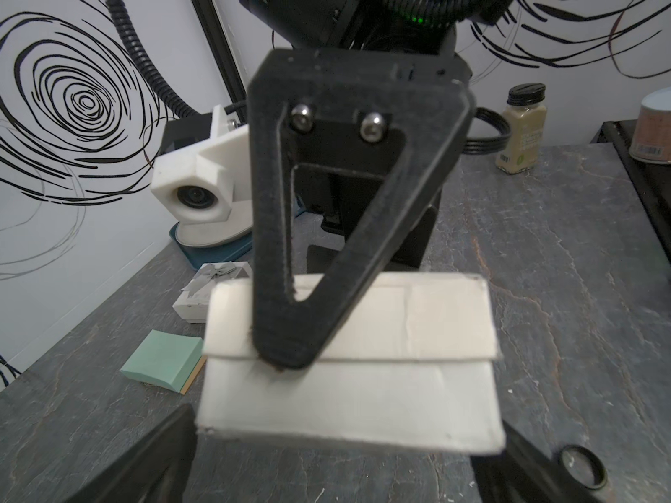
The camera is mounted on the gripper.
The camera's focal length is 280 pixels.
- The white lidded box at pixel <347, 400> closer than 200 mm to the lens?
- yes
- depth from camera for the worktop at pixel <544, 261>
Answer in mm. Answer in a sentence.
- Seen from the camera, the worktop at pixel <544, 261> lies at a depth of 307 mm.
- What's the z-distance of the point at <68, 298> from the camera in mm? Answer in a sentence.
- From where the picture was taken, the point at <68, 298> is about 455 mm away.
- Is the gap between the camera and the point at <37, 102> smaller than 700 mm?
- yes
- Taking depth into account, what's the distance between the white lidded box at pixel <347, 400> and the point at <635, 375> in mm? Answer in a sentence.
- Going straight from the white lidded box at pixel <347, 400> to the point at <635, 375> covers 271 mm.
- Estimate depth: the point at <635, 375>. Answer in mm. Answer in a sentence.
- The distance from the camera to the point at <635, 375> is 213 mm.
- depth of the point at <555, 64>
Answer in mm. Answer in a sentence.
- In camera coordinates, the point at <555, 64> has a depth of 447 mm.
